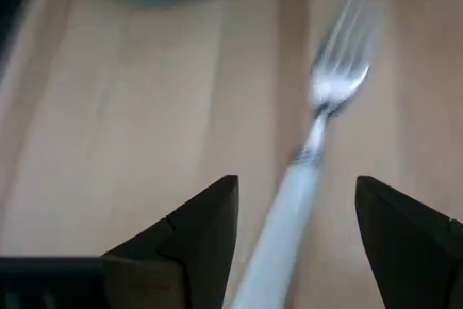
Operator: Find: distance between gripper tips and the white-handled fork at 307,168. Report lengths in mm.
Robot: 32mm
